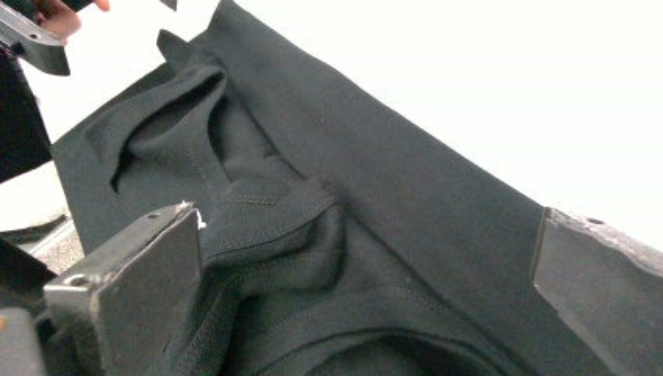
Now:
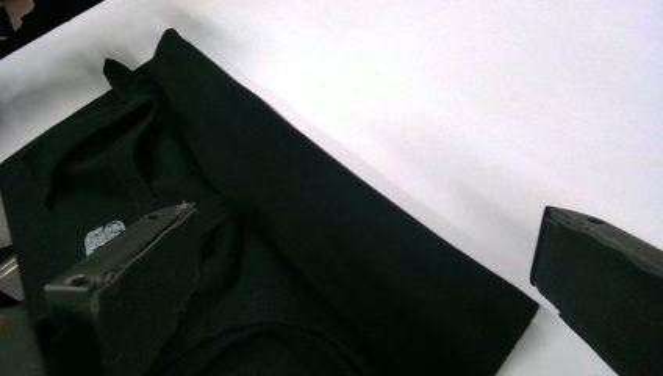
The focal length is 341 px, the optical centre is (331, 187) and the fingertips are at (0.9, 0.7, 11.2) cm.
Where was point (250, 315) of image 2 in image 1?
[364, 316]
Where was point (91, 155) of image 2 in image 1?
[159, 131]
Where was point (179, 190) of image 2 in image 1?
[258, 171]
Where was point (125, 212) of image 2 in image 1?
[197, 194]
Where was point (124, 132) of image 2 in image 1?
[193, 106]
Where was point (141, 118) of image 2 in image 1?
[210, 90]
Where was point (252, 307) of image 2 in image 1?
[364, 307]
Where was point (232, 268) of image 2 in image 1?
[337, 262]
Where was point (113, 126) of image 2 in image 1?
[182, 99]
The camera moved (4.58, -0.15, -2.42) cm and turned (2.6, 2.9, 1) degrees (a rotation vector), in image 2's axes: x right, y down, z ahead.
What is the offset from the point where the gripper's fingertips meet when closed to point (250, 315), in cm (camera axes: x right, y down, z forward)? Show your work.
Match in image 1: (364, 316)
Lens distortion: small
Without the rotation = (364, 316) rotated by (-2.6, -2.9, -1) degrees = (350, 333)
Parallax in x = 350 - 250 = 100 px
Pixels from centre = 350 - 331 = 19 px
Depth = (focal length * move right - pixels from centre * move ahead) / parallax = (341 * 4.58 - 19 * (-2.42)) / 100 = (1561.78 - (-45.98)) / 100 = 1607.76 / 100 = 16.1 cm
Right of the camera = (x - centre x) * depth / focal length = (250 - 331) * 16.1 / 341 = -3.8 cm
Down from the camera = (y - centre y) * depth / focal length = (315 - 187) * 16.1 / 341 = 6.0 cm
From the fingertips = (right, down, depth) - fingertips = (-3.8, 6.0, 16.1) - (0.9, 0.7, 11.2) = (-4.7, 5.3, 4.9) cm
Is that point where the fingertips would close? no
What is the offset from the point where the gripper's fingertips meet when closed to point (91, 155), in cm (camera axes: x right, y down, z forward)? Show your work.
Match in image 1: (159, 131)
Lens distortion: small
Without the rotation = (159, 131) rotated by (-2.6, -2.9, -1) degrees = (137, 149)
Parallax in x = 137 - 91 = 46 px
Pixels from centre = 137 - 331 = -194 px
Depth = (focal length * move right - pixels from centre * move ahead) / parallax = (341 * 4.58 - (-194) * (-2.42)) / 46 = (1561.78 - 469.48) / 46 = 1092.3 / 46 = 23.7 cm
Right of the camera = (x - centre x) * depth / focal length = (91 - 331) * 23.7 / 341 = -16.7 cm
Down from the camera = (y - centre y) * depth / focal length = (155 - 187) * 23.7 / 341 = -2.2 cm
From the fingertips = (right, down, depth) - fingertips = (-16.7, -2.2, 23.7) - (0.9, 0.7, 11.2) = (-17.6, -2.9, 12.5) cm
Is that point where the fingertips would close? no
